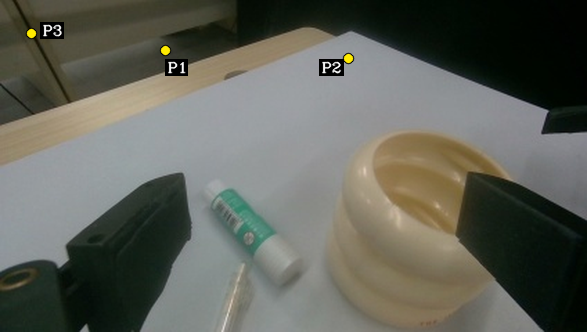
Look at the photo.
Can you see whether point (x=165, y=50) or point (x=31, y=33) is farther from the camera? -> point (x=165, y=50)
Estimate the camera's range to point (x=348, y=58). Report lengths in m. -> 0.479
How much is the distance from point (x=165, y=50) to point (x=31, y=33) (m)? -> 0.805
